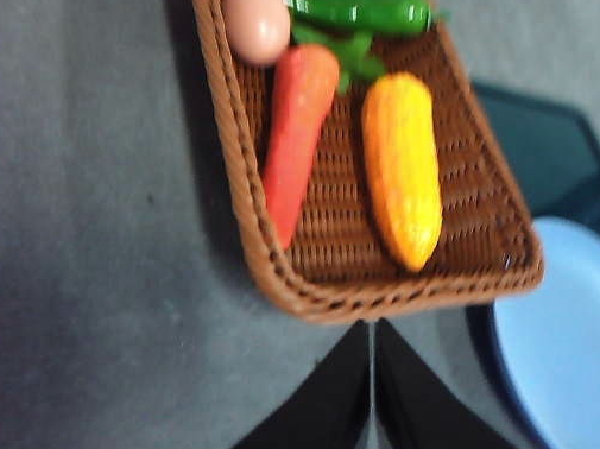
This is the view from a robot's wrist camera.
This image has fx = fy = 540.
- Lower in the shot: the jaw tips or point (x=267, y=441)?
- Point (x=267, y=441).
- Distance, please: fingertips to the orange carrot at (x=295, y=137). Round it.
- ~0.20 m.
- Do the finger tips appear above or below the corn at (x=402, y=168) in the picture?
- Below.
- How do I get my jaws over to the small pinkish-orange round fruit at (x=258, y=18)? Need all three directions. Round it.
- Left: 0.07 m / up: 0.06 m / forward: 0.24 m.
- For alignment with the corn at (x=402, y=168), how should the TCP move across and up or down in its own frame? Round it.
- Right: 0.02 m / down: 0.02 m.
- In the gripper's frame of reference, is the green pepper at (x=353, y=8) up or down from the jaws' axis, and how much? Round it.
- Up: 0.07 m.
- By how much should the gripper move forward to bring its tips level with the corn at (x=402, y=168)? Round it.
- ~0.21 m.
